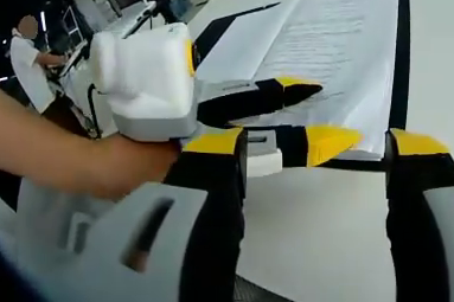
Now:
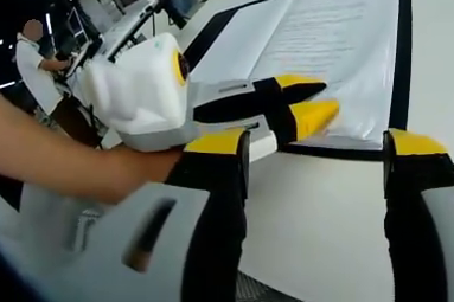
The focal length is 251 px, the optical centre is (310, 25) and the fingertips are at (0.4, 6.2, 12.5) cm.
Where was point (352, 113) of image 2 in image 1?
[354, 125]
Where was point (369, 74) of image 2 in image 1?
[369, 86]
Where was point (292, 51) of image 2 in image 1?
[292, 62]
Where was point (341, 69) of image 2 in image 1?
[342, 81]
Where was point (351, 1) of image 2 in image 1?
[350, 14]
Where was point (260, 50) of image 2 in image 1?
[260, 58]
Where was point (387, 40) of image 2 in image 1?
[386, 54]
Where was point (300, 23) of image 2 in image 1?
[299, 34]
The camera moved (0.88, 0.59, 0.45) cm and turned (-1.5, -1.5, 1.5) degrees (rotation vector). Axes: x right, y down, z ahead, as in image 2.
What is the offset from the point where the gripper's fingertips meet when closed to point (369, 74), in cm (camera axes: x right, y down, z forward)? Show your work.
Match in image 1: (369, 86)
Lens distortion: small
With the camera's turn undone = (369, 86) rotated by (1.5, 1.5, -1.5) degrees = (377, 78)
Shift in x = 377 − 369 = 8 px, too small to triangulate
Depth by eye ≈ 23.1 cm
Right of the camera = (x − centre x) × depth ÷ focal length = (369 − 310) × 23.1 ÷ 251 = 5.4 cm
Down from the camera = (y − centre y) × depth ÷ focal length = (74 − 25) × 23.1 ÷ 251 = 4.5 cm
Offset = (right, down, depth) − fingertips = (5.4, 4.5, 23.1) − (0.4, 6.2, 12.5) = (5.0, -1.7, 10.6) cm
Is that point where the fingertips would close? no
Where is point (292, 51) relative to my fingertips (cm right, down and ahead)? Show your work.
Match in image 1: (292, 62)
Lens distortion: small
With the camera's turn undone = (292, 62) rotated by (1.5, 1.5, -1.5) degrees = (300, 56)
Shift in x = 300 − 292 = 8 px, too small to triangulate
Depth by eye ≈ 31.7 cm
Right of the camera = (x − centre x) × depth ÷ focal length = (292 − 310) × 31.7 ÷ 251 = -2.3 cm
Down from the camera = (y − centre y) × depth ÷ focal length = (51 − 25) × 31.7 ÷ 251 = 3.3 cm
Offset = (right, down, depth) − fingertips = (-2.3, 3.3, 31.7) − (0.4, 6.2, 12.5) = (-2.7, -2.9, 19.2) cm
Is that point where the fingertips would close? no
